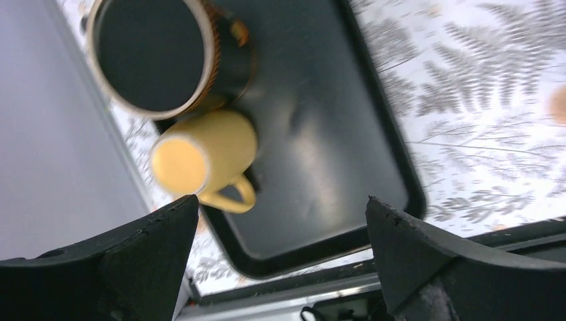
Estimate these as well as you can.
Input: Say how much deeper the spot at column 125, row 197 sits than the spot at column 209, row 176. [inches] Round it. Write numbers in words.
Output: Seven inches.
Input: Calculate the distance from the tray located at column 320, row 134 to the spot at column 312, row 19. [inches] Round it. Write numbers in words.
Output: Five inches.
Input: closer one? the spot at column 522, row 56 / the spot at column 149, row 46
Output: The spot at column 149, row 46.
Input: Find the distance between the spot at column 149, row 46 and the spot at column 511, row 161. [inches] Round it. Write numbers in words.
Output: Fourteen inches.
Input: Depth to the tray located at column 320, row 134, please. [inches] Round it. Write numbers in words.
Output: Twelve inches.
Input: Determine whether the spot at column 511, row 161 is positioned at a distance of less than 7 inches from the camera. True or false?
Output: False.
